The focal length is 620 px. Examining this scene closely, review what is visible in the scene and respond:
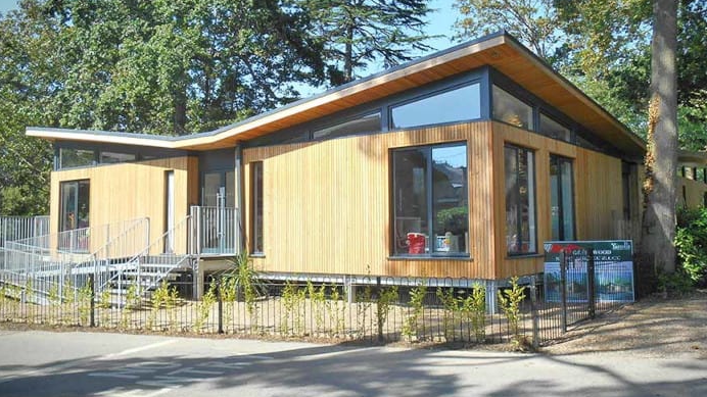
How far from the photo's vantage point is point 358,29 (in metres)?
30.9

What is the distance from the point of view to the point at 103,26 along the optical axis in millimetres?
26299

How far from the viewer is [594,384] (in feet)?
20.9

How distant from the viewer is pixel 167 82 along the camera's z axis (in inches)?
935

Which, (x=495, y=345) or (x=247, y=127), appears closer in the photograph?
(x=495, y=345)

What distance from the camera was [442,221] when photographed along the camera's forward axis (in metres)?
12.0

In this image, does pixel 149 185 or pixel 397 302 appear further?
pixel 149 185

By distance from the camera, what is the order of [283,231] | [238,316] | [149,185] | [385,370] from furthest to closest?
1. [149,185]
2. [283,231]
3. [238,316]
4. [385,370]

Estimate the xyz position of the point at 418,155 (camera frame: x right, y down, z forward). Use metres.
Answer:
(1.29, -0.86, 12.38)

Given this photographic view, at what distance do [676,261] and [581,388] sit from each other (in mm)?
8397

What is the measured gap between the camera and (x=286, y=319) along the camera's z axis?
9.63 m

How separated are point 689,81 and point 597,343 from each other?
14907 mm

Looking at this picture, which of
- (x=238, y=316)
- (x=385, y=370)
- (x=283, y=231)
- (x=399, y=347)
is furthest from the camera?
(x=283, y=231)

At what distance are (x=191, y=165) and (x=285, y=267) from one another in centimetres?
424

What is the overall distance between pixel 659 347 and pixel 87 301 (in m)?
9.79

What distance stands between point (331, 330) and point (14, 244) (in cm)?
1195

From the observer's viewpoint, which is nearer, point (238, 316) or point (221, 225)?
point (238, 316)

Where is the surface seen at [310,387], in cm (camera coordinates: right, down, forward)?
(-47, 202, 664)

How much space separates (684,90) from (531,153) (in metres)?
10.2

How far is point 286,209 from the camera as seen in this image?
565 inches

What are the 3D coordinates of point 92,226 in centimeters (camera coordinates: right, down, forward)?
(-785, 83, 1843)

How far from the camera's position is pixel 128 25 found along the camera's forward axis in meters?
26.0

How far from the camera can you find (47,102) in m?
28.4
